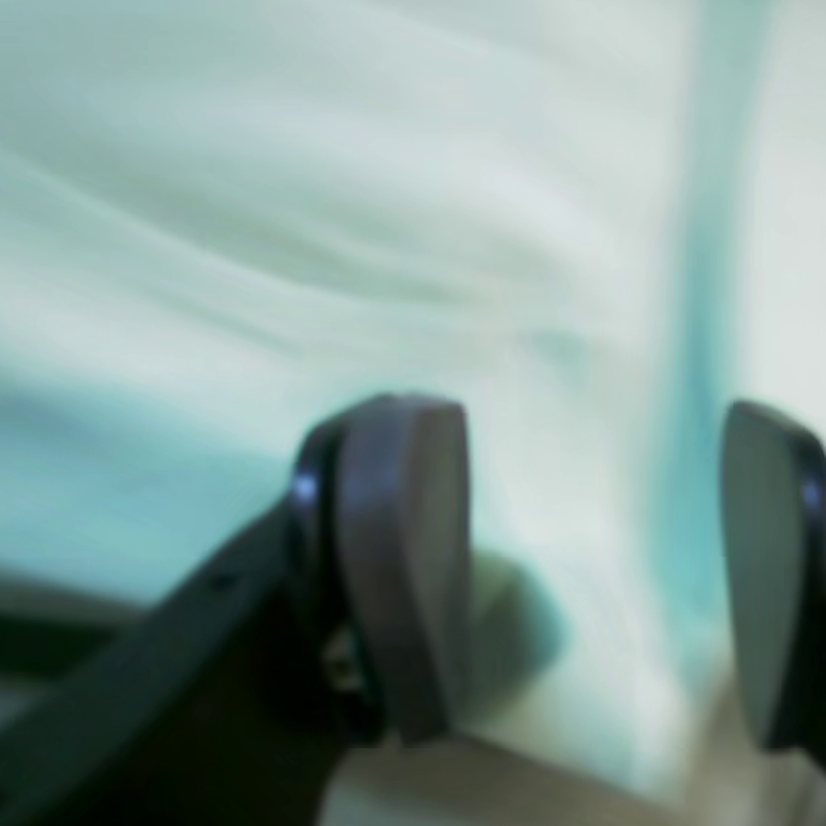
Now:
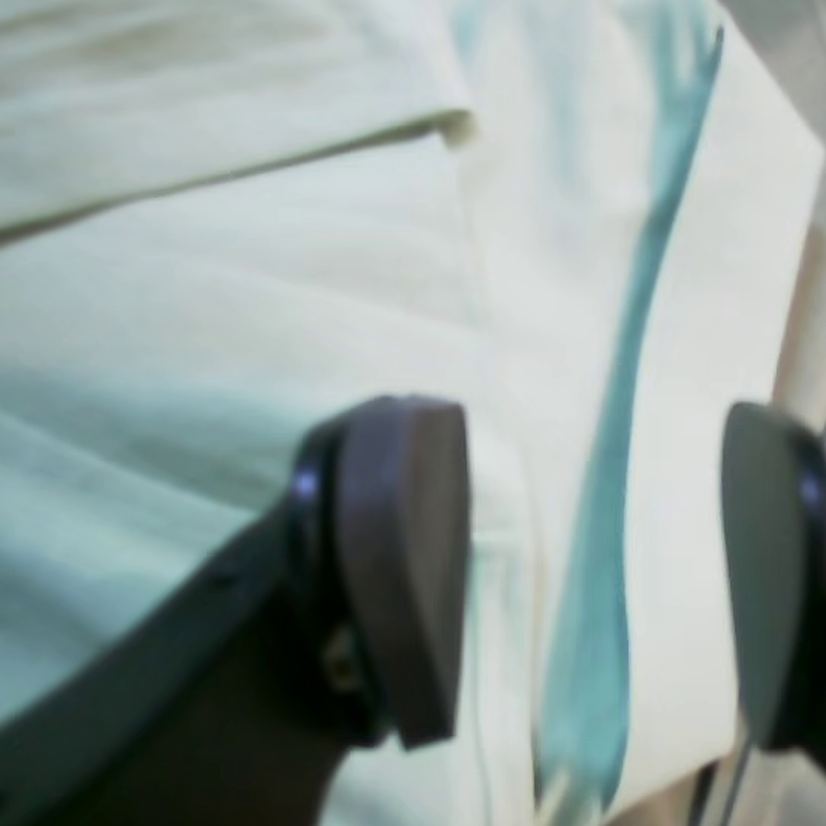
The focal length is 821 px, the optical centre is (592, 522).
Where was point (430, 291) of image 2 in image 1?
[519, 32]
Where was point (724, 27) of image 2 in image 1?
out of view
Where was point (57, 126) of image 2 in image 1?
out of view
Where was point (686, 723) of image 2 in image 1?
hidden
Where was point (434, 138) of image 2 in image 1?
out of view
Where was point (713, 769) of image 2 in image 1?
out of view
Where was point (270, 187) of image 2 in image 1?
out of view
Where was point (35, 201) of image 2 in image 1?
out of view
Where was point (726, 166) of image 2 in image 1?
out of view
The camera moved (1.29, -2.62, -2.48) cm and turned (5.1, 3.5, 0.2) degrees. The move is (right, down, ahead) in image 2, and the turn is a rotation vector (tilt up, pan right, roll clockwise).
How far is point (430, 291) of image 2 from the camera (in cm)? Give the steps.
In image 1: (519, 32)
Lens distortion: small
With the camera's turn undone = (519, 32) rotated by (-5.1, -3.5, -0.2) degrees = (471, 124)
Shift in y = 124 - 291 = -167 px
Pixels from centre = 124 - 522 = -398 px
Depth = (focal length * move down - pixels from centre * move ahead) / shift = (821 * (-2.62) - (-398) * (-2.48)) / (-167) = (-2151.02 - 987.04) / (-167) = -3138.06 / (-167) = 18.8 cm
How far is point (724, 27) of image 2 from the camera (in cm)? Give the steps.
In image 1: out of view, so can't triangulate
Estimated depth ~ 20.5 cm
